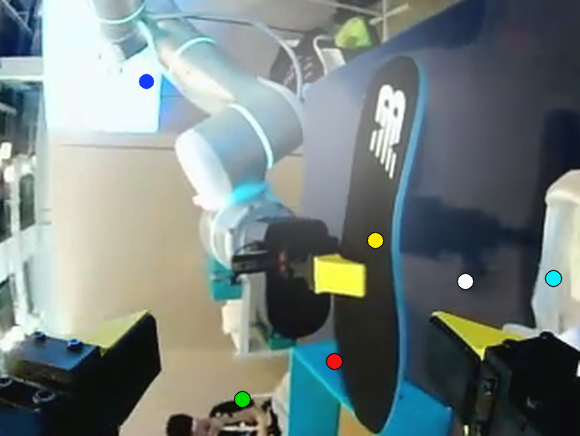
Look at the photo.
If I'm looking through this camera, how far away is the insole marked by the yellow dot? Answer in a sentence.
The estimated depth of the insole marked by the yellow dot from the camera is 0.236 m.

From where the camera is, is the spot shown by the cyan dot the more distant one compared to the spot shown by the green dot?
No

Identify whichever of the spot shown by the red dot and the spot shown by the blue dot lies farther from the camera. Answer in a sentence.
Between the spot shown by the red dot and the spot shown by the blue dot, the one lying at greater depth is the spot shown by the blue dot.

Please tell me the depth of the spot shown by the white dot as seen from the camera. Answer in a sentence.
The spot shown by the white dot is at a depth of 0.517 m.

